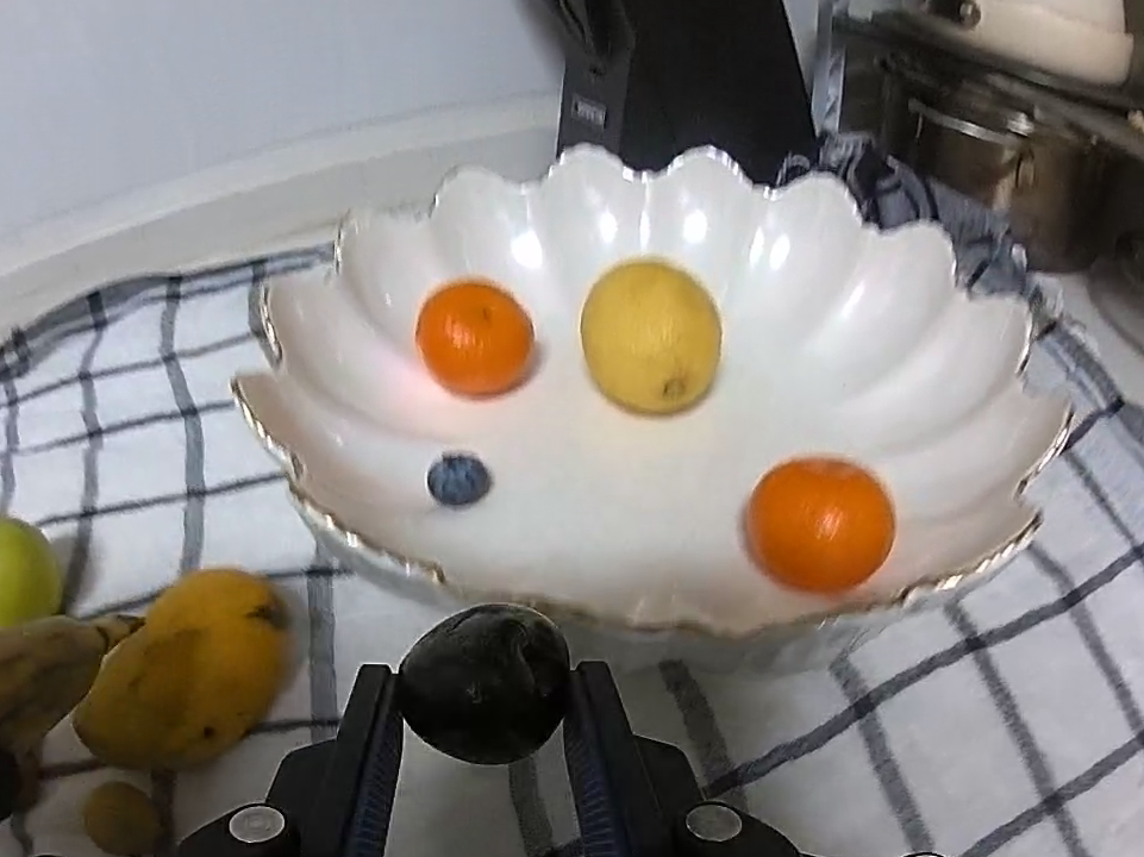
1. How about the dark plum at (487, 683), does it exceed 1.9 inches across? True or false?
false
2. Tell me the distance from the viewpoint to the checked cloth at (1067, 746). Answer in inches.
about 6.6 inches
